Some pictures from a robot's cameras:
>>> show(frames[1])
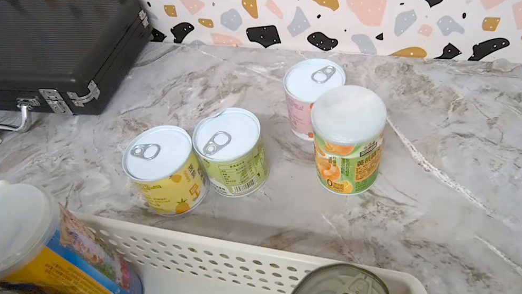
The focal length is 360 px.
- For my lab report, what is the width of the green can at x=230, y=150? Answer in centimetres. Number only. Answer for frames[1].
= 7.0
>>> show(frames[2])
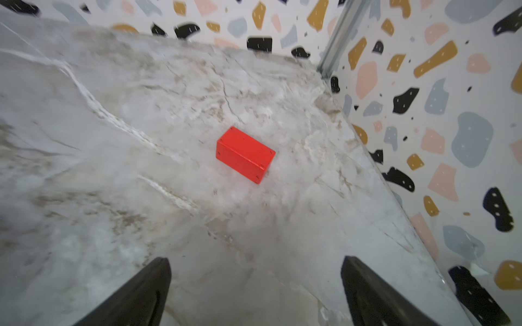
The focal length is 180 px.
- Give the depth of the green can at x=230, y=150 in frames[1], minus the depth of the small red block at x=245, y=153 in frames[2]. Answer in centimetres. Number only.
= 19.1
